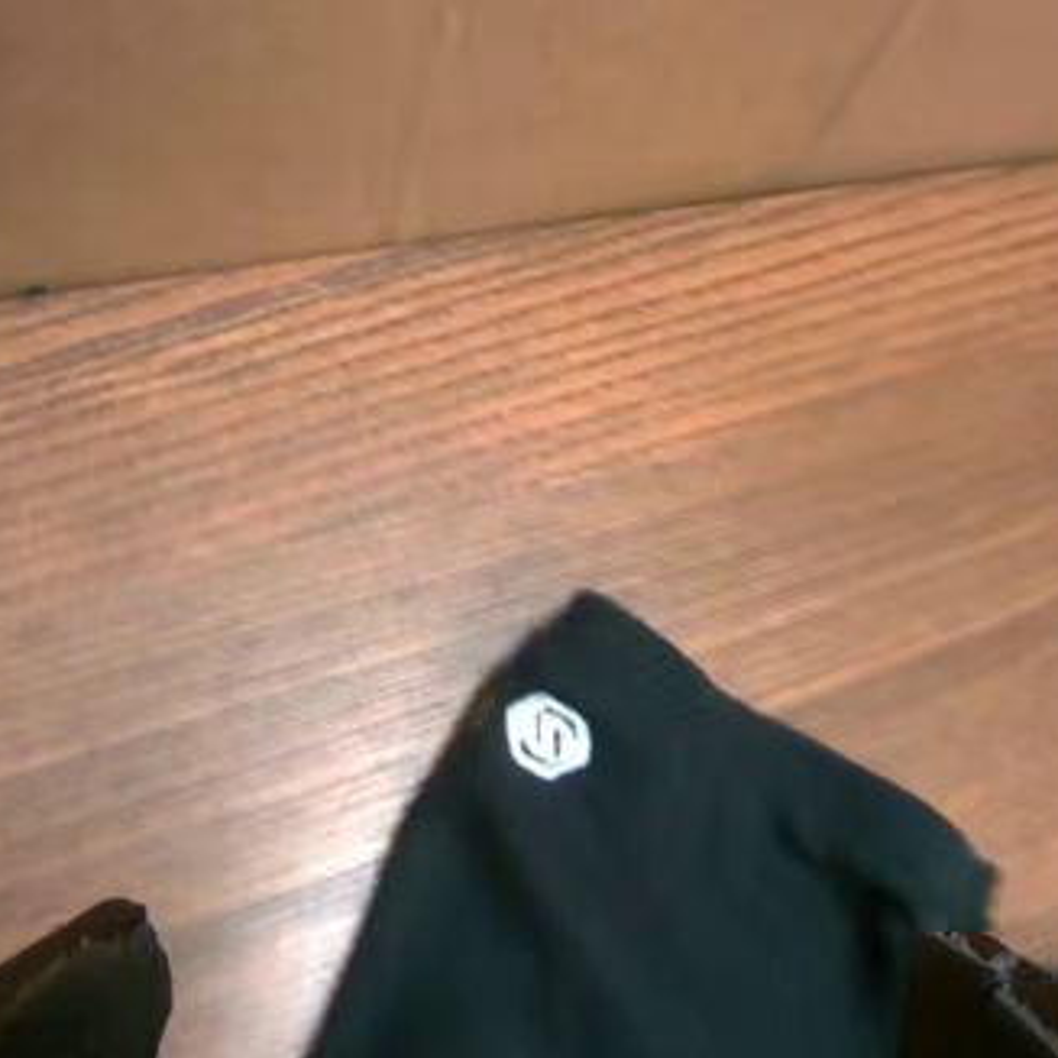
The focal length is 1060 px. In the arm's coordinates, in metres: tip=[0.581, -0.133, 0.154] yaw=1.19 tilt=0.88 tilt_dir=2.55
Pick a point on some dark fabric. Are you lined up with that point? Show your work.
Dark fabric: pixel (616, 1001)
Going straight down, the gripper lands at: (356, 996)
Gap right in the picture ≈ 0.060 m
Gap up in the picture ≈ 0.000 m
Picture right, in the arm's axes = (cos(yaw), sin(yaw)) = (cos(1.19), sin(1.19)) = (0.372, 0.928)
Picture up, in the arm's axes = (-sin(yaw), cos(yaw)) = (-0.928, 0.372)
Move = gap right × picture right + gap up × picture up = 0.060 × (0.372, 0.928) + 0.000 × (-0.928, 0.372) = (0.022, 0.056) m
Target = tip + move = (0.581, -0.133) + (0.022, 0.056) = (0.603, -0.077) m
Length of the move = √(0.022² + 0.056²) = 0.060 m
Lined up (within 0.02 m)? 0.060 ≥ 0.02, so no
